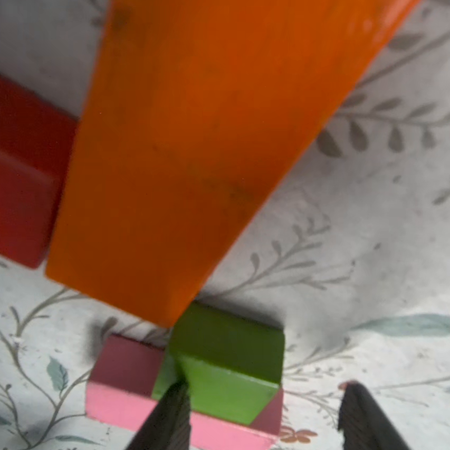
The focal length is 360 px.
Prompt: Tell me how wide the small green wooden cube at pixel (226, 352) is. (in inches) A rough figure will do.
Response: 1 inch

Prompt: Find the distance between the pink block at pixel (120, 385) and the camera.
(A) 2 inches (B) 3 inches (C) 4 inches
Response: (C) 4 inches

